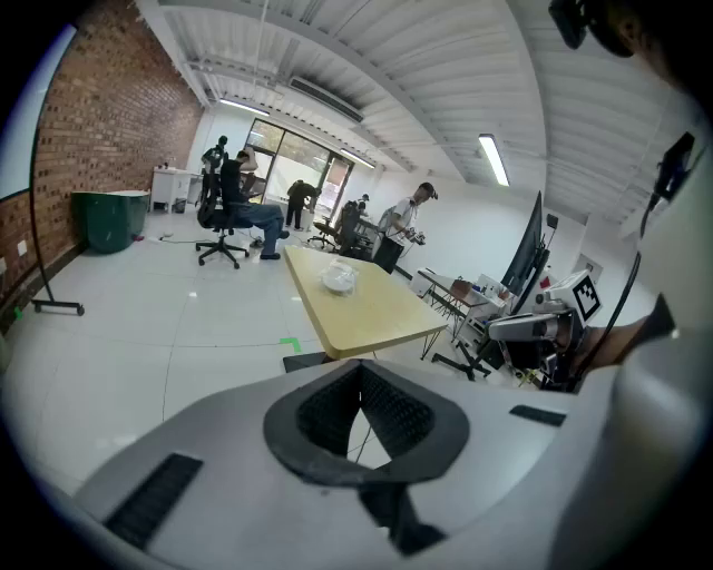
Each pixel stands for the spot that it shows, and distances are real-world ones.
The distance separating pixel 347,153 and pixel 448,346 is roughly 5.08 m.
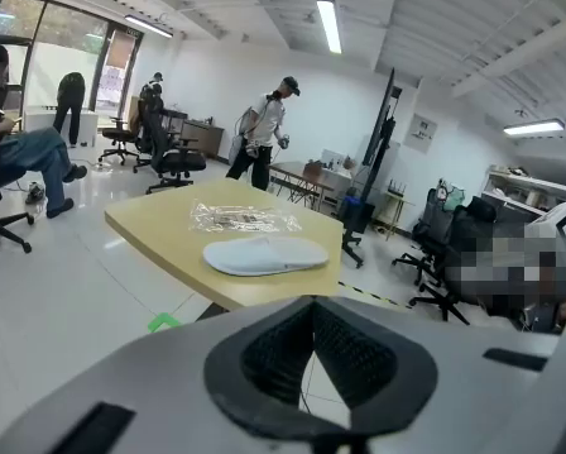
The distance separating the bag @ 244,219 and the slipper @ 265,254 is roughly 0.23 m.
